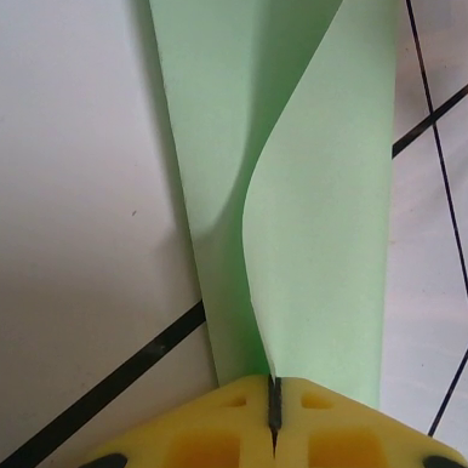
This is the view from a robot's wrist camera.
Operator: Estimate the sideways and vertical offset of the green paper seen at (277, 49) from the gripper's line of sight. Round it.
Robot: 0.00 metres to the right and 0.06 metres up in the gripper's own frame.
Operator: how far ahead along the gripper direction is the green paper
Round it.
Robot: Around 0.04 metres to go.
